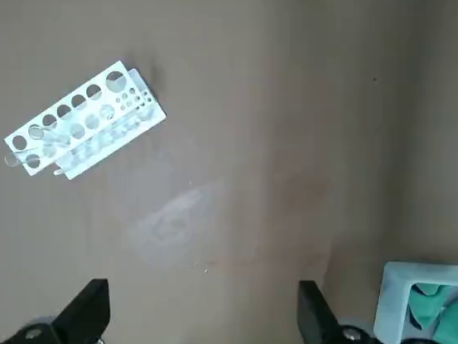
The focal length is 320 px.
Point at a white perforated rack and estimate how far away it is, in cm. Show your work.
Location: (113, 108)
Endpoints: (24, 166), (147, 86)
Span in the image = sqrt((147 - 24)^2 + (166 - 86)^2) = 147 px
Real span: about 23.9 cm
Depth = focal length * real span / span in the image = 320 * 23.9 / 147 = 52.0 cm
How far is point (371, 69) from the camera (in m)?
0.56
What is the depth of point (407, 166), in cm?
59.6
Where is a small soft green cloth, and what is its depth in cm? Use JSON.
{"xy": [426, 307], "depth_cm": 61.2}
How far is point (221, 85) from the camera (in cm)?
56.8
